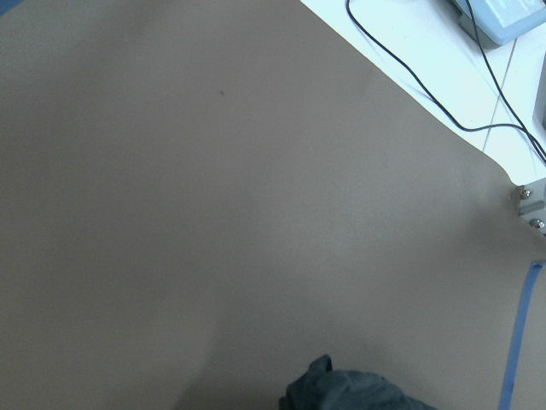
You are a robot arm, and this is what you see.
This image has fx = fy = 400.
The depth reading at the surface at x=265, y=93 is 10.6 in.
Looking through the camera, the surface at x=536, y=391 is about 11.4 in away.
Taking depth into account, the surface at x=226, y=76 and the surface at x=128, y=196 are 4.1 in apart.
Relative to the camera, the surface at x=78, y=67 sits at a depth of 8.7 in.
